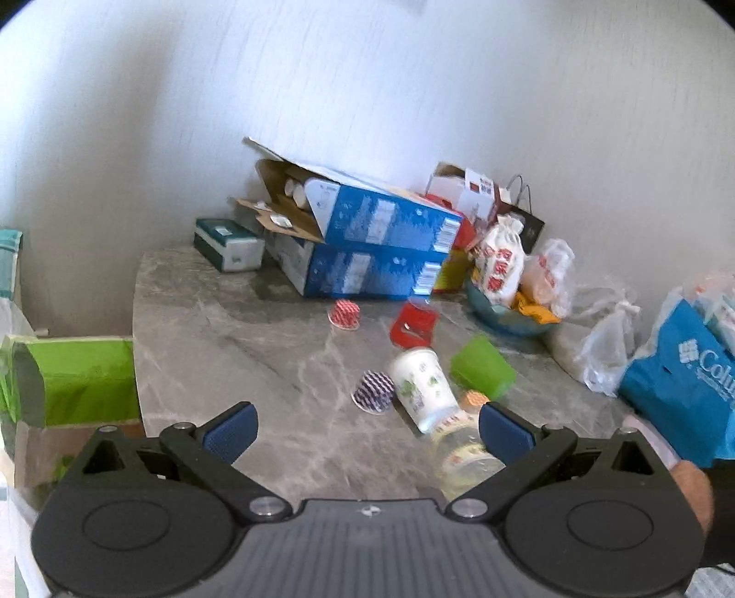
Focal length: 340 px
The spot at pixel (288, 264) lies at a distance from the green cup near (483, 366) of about 38.6 cm.
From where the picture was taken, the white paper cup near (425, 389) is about 37.0 cm away.
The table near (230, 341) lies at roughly 42.1 cm from the camera.
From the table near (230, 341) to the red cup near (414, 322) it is 26.9 cm.
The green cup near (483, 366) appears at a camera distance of 46.4 cm.
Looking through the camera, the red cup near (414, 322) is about 52.0 cm away.
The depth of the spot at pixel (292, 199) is 65.2 cm.
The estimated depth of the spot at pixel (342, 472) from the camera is 30.2 cm.
